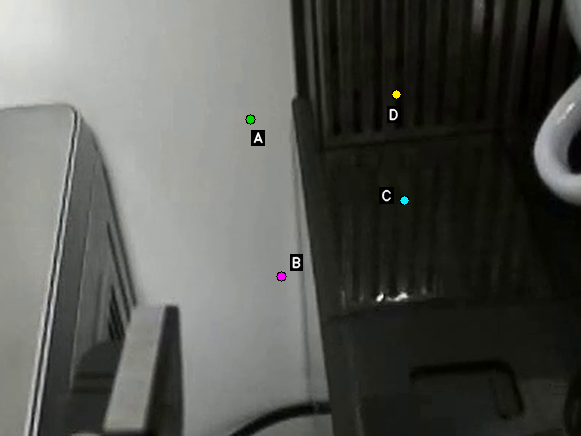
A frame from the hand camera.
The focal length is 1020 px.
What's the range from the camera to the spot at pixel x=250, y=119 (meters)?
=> The distance from the camera to the spot at pixel x=250, y=119 is 0.458 m.
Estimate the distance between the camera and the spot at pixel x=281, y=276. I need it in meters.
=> From where the picture was taken, the spot at pixel x=281, y=276 is about 0.524 m away.
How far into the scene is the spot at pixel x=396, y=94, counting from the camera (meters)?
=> The camera depth at the spot at pixel x=396, y=94 is 0.366 m.
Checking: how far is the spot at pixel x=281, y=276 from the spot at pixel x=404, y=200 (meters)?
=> A string stretched from the spot at pixel x=281, y=276 to the spot at pixel x=404, y=200 would measure 0.178 m.
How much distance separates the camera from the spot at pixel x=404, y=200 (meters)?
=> The picture puts the spot at pixel x=404, y=200 at a depth of 0.355 m.
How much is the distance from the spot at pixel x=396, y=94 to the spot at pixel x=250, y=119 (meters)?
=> As the crow flies, the spot at pixel x=396, y=94 to the spot at pixel x=250, y=119 is 0.107 m.
